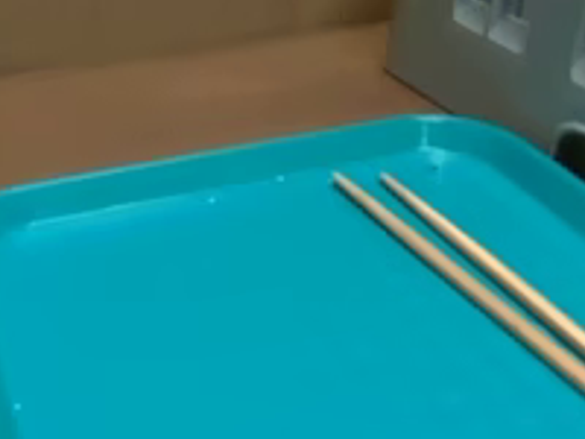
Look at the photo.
[request] Depth to the surface at [299, 302], please. (in cm) Round it. Say it as you would aloud.
[reply] forty-one centimetres
[request] Distance of the surface at [457, 247] from camera < 20 centimetres? Write 1 for yes and 0 for no.
[reply] 0
[request] what is distance between the surface at [220, 7] and the surface at [27, 174]
(in cm) Round it. Say it as you would aloud.
[reply] twenty-one centimetres
[request] Distance of the surface at [299, 302] relative to the surface at [513, 39], in cm? Round it. Say it as you would aloud.
[reply] twenty-one centimetres
